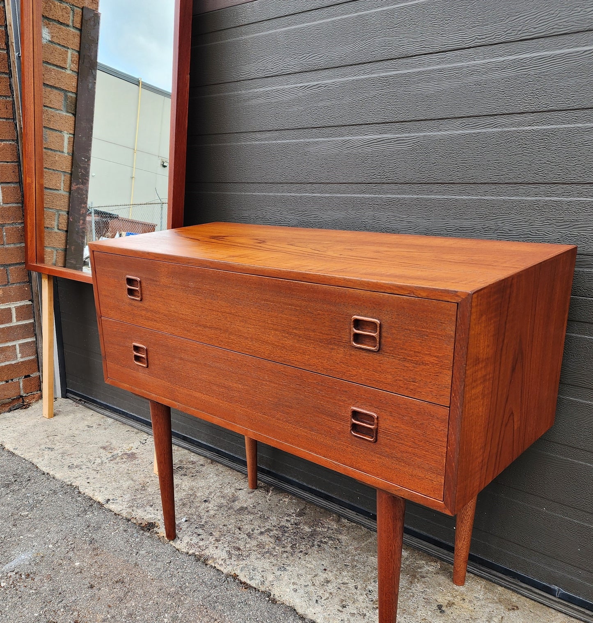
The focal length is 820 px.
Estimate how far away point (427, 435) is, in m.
1.488
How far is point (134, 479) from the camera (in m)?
2.532
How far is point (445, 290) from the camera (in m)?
1.411
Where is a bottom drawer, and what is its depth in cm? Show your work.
Pixel: (288, 405)
Edge pixels: (104, 343), (443, 458)
Size in pixels = √((443 − 104)² + (458 − 343)²) = 358 px
Real size ≈ 73.5 cm
Distance from the camera = focal length × real size / size in pixels = 820 × 73.5 / 358 = 168.4 cm
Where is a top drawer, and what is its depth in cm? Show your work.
Pixel: (290, 322)
Edge pixels: (96, 282), (452, 357)
Size in pixels = √((452 − 96)² + (357 − 282)²) = 364 px
Real size ≈ 72.5 cm
Distance from the camera = focal length × real size / size in pixels = 820 × 72.5 / 364 = 163.3 cm
